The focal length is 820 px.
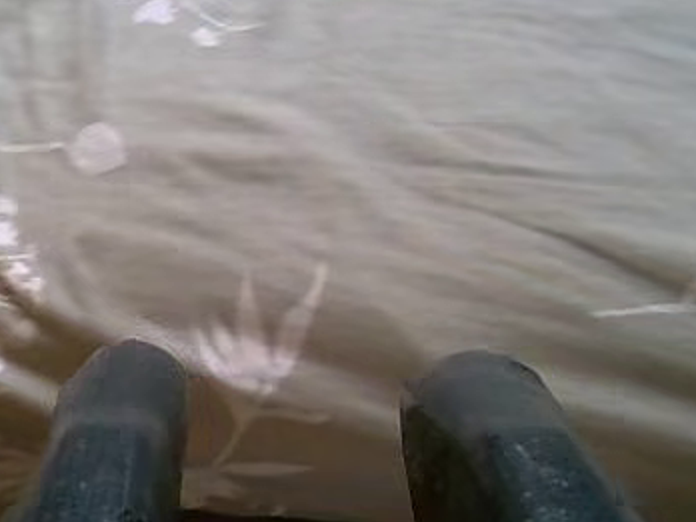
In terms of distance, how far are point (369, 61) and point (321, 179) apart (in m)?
0.05

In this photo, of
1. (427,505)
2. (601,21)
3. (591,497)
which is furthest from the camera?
(601,21)

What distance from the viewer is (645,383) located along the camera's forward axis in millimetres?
311

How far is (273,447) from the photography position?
32.0 centimetres

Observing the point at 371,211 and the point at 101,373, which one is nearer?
the point at 101,373

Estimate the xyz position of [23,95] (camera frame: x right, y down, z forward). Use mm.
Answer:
(-130, -67, 322)

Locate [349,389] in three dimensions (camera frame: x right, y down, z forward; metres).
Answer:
(0.000, 0.048, 0.308)

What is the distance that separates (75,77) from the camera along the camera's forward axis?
0.33 meters

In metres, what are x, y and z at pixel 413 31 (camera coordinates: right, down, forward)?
(0.024, -0.091, 0.343)

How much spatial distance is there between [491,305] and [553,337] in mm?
25

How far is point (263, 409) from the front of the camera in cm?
30.9

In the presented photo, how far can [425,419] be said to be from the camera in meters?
0.09

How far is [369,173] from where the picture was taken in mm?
321

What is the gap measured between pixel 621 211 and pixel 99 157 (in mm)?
198

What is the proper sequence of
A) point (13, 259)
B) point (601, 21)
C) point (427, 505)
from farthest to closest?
point (601, 21) > point (13, 259) > point (427, 505)

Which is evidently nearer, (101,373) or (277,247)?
(101,373)

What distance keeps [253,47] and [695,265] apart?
186mm

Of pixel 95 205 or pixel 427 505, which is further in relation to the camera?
pixel 95 205

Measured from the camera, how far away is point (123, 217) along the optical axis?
0.31m

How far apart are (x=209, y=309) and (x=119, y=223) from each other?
4.8 centimetres

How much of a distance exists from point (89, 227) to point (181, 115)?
5.7 cm

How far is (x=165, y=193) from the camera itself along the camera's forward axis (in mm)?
313

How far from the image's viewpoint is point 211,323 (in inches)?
11.99
